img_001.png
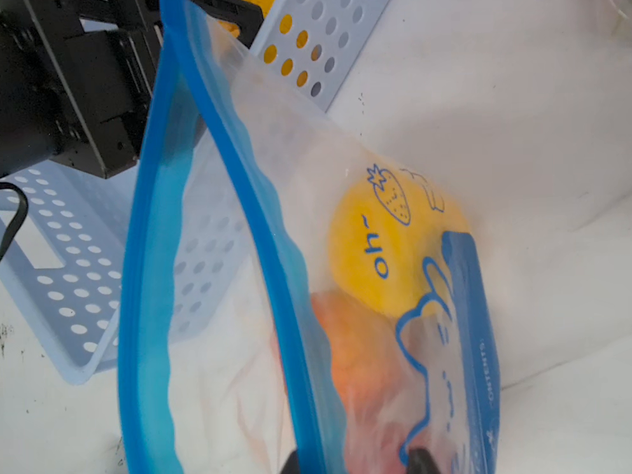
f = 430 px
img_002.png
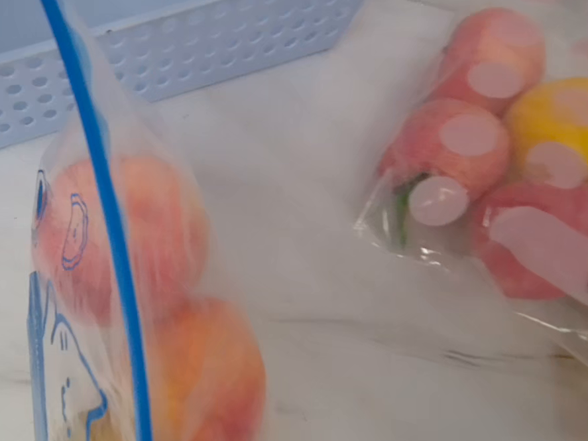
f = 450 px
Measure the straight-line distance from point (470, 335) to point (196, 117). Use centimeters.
I'd say 20.8 cm.

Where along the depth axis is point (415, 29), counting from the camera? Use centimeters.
37.4 cm, roughly.

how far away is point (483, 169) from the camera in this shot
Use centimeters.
It's 27.4 cm away.

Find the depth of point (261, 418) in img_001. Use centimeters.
I'd say 27.7 cm.

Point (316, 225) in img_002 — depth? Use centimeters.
Somewhere near 29.9 cm.

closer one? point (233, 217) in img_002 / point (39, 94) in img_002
Point (39, 94) in img_002.

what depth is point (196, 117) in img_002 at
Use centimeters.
Roughly 29.7 cm from the viewpoint.

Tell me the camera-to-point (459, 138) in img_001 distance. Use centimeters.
The depth is 22.1 cm.

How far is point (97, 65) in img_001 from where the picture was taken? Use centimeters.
Its depth is about 15.9 cm.

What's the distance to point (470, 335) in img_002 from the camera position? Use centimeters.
Approximately 30.6 cm.

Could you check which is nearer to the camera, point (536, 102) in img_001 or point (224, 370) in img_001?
Pretty sure it's point (536, 102) in img_001.

